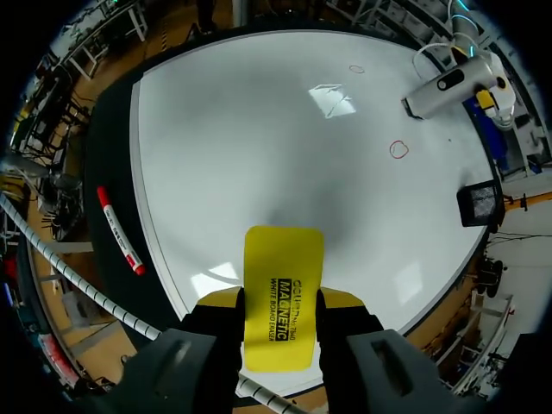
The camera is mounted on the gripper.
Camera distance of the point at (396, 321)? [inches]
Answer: 7.4 inches
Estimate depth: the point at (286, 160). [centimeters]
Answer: 19.5 centimeters
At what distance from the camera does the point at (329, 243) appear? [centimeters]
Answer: 19.0 centimeters
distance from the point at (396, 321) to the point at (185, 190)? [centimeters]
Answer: 32.9 centimeters
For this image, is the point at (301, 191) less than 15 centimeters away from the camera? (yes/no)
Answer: no
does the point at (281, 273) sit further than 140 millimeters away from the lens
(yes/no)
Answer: no
